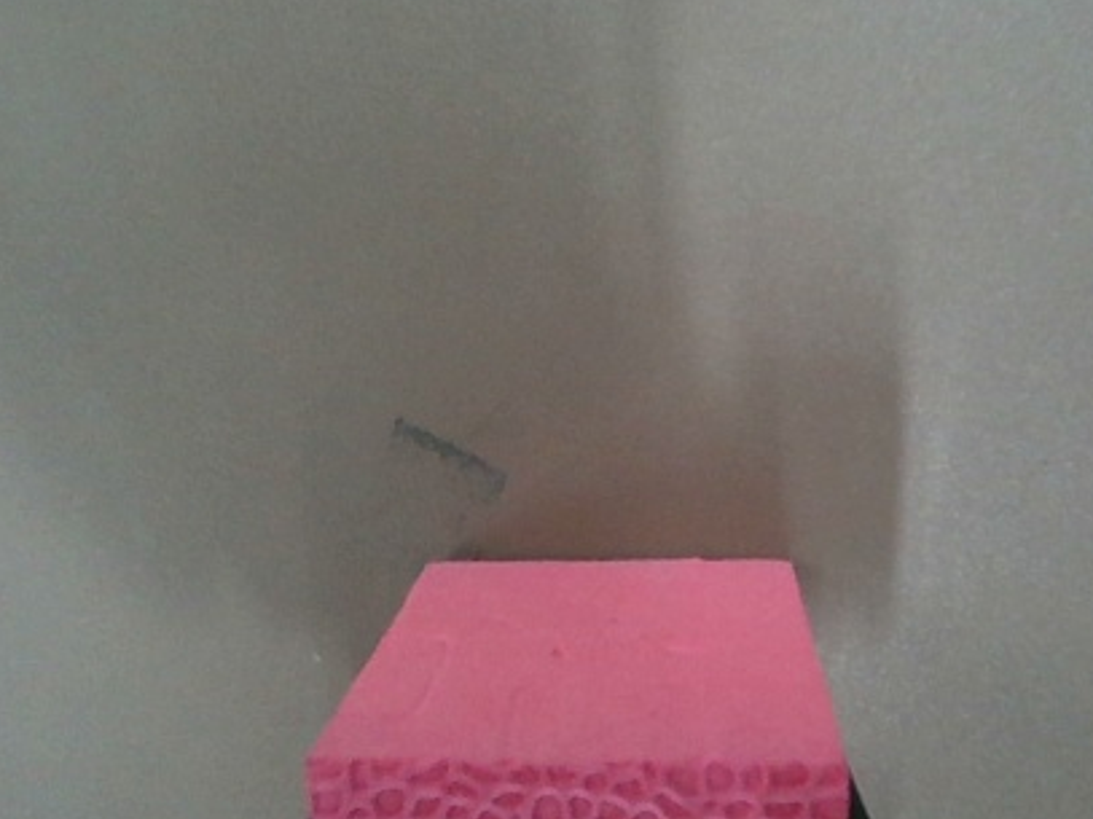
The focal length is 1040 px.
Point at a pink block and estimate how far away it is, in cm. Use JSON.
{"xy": [581, 788], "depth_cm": 11.1}
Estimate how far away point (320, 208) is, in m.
0.159
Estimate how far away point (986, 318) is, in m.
0.159
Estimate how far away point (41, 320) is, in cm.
16.5
